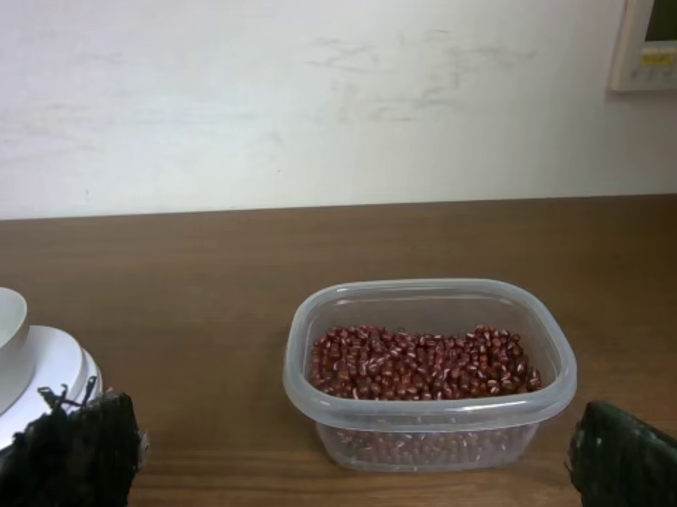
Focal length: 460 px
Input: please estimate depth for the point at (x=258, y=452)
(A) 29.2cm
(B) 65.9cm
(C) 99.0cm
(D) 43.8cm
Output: (A)
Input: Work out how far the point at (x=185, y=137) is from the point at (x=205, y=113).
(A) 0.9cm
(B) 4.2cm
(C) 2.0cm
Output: (B)
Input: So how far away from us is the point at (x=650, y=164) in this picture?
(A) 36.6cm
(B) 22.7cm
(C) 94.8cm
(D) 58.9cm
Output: (D)
